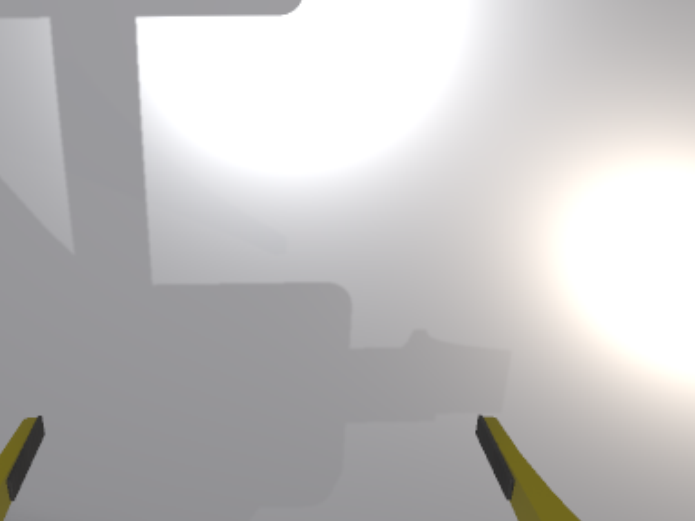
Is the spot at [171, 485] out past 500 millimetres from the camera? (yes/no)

No

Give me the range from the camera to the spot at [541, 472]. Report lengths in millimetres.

242 millimetres

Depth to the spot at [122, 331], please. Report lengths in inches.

7.8 inches

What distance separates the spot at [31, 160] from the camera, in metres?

0.176 metres

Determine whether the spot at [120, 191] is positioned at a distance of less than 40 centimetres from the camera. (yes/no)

Yes

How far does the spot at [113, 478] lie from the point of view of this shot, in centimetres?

21.8 centimetres

